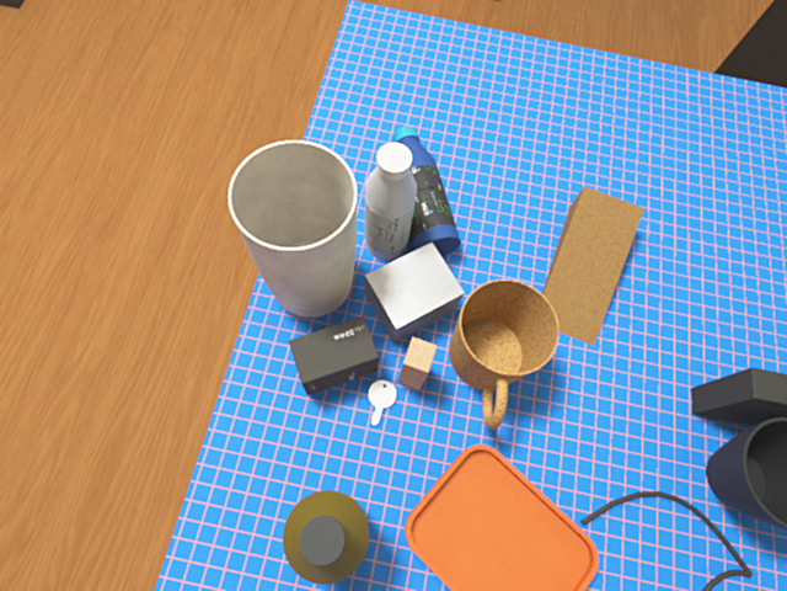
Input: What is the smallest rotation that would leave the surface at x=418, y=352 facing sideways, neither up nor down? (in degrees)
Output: 90
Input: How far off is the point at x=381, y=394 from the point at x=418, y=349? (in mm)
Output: 86
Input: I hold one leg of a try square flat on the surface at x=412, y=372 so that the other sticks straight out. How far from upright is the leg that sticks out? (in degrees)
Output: 89
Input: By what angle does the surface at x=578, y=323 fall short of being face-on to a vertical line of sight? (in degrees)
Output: 16
